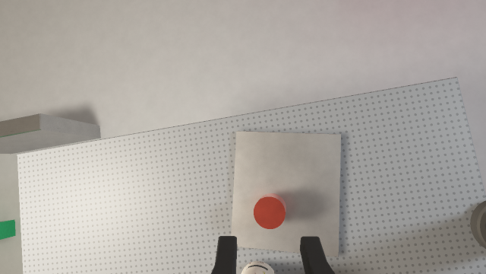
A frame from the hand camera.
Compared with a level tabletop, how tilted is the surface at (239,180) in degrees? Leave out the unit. 0
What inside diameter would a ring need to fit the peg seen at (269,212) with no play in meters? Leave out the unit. 0.05
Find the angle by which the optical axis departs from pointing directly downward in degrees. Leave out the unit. 11
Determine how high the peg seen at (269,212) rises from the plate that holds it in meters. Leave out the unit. 0.06
